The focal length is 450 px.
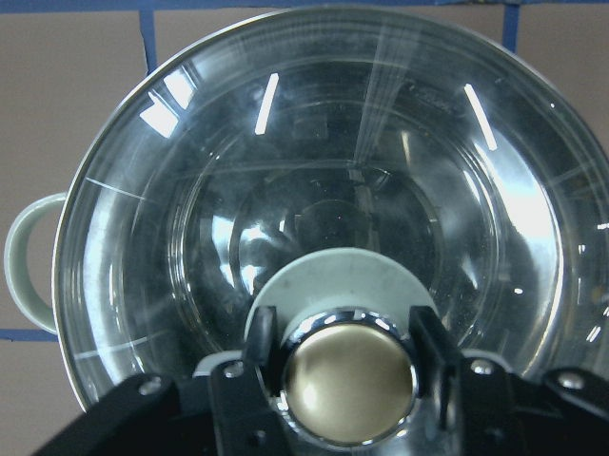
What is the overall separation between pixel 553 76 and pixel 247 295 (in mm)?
243

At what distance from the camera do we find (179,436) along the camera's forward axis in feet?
0.33

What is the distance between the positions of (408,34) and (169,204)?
0.416 feet

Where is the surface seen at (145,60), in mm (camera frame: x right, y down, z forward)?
(-113, -113, 301)

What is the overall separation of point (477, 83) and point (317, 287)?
10.5cm

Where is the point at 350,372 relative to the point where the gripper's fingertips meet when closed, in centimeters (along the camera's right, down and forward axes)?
(-0.1, 0.3, -3.3)

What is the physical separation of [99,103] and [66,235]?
0.527 ft

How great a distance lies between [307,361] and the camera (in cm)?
12.7

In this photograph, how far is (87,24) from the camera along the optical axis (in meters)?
0.30

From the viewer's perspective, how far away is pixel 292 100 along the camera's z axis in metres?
0.20

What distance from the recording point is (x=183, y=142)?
0.19 m

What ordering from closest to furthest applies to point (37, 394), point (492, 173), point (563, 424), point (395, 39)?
point (563, 424)
point (395, 39)
point (492, 173)
point (37, 394)

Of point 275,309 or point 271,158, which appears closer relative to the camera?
point 275,309

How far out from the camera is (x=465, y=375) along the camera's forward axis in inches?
4.19

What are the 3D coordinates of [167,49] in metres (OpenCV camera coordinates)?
(-0.097, -0.119, 0.299)

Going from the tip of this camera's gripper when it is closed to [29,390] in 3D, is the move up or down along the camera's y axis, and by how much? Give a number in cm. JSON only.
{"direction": "down", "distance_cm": 9.1}

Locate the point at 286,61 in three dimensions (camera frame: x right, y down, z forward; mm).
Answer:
(-10, -68, 182)

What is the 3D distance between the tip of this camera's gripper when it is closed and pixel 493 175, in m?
0.10

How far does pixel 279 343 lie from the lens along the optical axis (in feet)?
0.44

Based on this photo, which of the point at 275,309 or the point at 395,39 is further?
the point at 395,39

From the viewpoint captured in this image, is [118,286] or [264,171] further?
[264,171]

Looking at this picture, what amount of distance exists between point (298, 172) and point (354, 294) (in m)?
0.10

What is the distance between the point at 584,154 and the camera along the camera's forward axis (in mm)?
175

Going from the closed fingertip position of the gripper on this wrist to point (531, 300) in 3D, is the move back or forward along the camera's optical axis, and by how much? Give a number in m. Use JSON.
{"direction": "forward", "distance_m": 0.044}

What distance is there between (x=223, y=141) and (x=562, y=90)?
0.759 ft

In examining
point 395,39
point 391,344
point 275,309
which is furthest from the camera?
point 395,39

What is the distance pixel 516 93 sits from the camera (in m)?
0.17
